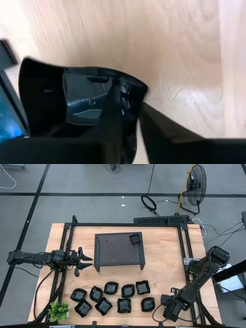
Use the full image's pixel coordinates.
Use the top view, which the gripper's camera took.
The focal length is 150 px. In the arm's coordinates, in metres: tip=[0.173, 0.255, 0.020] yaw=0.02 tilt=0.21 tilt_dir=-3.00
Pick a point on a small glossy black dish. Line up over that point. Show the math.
Small glossy black dish: pixel (78, 100)
Going straight down, the gripper lands at: (129, 107)
Gap right in the image: about -0.043 m
Gap up in the image: about -0.001 m
Image right, in the arm's axes = (cos(yaw), sin(yaw)) = (cos(0.02), sin(0.02)) = (1.000, 0.020)
Image up, in the arm's axes = (-sin(yaw), cos(yaw)) = (-0.020, 1.000)
Move = gap right * image right + gap up * image up = -0.043 * (1.000, 0.020) + (-0.001) * (-0.020, 1.000) = (-0.043, -0.002) m
Target = tip + move = (0.173, 0.255) + (-0.043, -0.002) = (0.130, 0.253) m
Length of the move = sqrt((-0.043)^2 + (-0.002)^2) = 0.043 m
Lined up before the move (within 0.02 m)? 0.043 >= 0.02, so no
